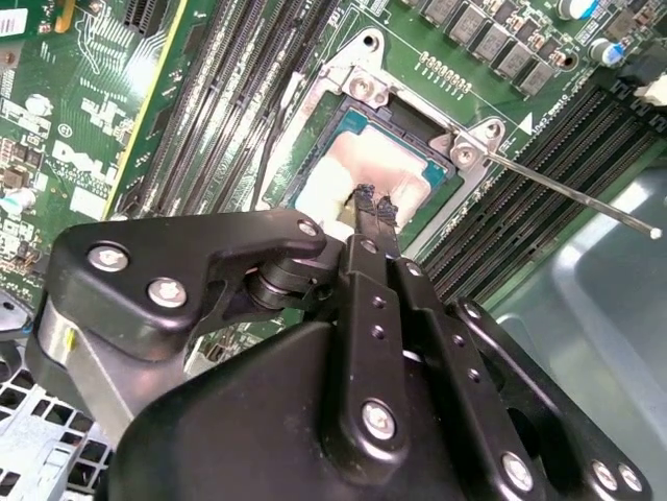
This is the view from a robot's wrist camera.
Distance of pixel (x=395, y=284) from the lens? Approximately 0.12 m.
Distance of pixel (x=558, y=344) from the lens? Approximately 0.16 m.
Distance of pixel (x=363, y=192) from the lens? Approximately 0.16 m.
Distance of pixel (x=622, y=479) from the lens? Approximately 0.08 m.
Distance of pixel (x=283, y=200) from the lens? Approximately 0.17 m.
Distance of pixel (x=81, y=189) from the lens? Approximately 0.17 m.
